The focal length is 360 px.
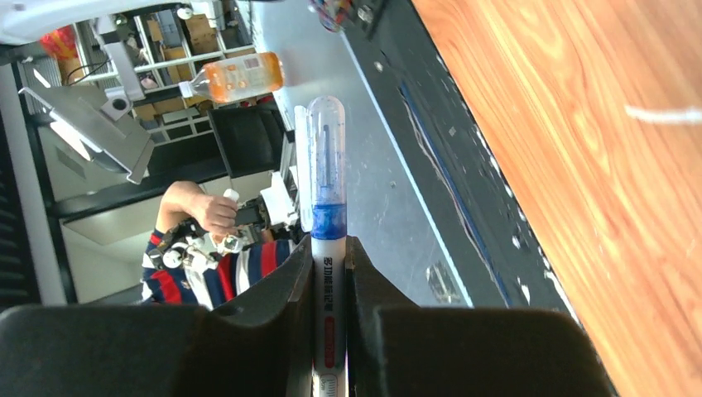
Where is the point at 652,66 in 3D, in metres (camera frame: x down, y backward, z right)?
(-0.059, -0.161, 0.140)

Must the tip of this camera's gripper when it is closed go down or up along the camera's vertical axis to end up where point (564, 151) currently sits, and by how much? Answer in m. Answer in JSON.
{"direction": "up", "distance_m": 0.047}

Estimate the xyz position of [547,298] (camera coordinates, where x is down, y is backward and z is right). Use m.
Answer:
(0.077, -0.266, 0.150)

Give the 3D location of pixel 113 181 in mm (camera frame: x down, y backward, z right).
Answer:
(-166, -3977, -2635)

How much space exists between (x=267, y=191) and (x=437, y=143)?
775 millimetres

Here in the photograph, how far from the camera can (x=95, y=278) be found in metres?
3.72

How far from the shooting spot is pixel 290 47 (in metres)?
0.64

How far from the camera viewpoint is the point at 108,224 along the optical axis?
12.925 feet

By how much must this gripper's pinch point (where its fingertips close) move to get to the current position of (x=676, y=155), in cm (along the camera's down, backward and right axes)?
(-3.8, -1.5, 15.9)

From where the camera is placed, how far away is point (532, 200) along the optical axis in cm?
25.0

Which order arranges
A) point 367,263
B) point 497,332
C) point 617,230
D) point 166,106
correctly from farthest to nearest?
point 166,106 → point 617,230 → point 367,263 → point 497,332

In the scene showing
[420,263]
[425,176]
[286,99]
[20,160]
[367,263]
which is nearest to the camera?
[367,263]

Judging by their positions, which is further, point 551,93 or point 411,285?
point 411,285

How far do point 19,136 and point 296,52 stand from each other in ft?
14.41

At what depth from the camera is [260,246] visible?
107.5 cm

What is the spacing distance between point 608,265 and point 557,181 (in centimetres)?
5.7

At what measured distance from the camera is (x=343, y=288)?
0.11 meters

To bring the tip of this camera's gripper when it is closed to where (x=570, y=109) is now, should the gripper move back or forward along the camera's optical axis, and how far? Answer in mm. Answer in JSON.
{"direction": "forward", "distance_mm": 54}

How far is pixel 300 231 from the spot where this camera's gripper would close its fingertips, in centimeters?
96.4

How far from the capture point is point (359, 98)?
1.469ft

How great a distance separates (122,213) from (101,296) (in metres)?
0.91

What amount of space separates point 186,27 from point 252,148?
238.3cm

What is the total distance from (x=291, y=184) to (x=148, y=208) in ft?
12.47

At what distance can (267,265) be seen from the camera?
103.3 cm

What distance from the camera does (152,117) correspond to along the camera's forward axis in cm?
456.5

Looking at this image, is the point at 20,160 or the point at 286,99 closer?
the point at 286,99

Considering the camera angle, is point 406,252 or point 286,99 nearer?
point 406,252
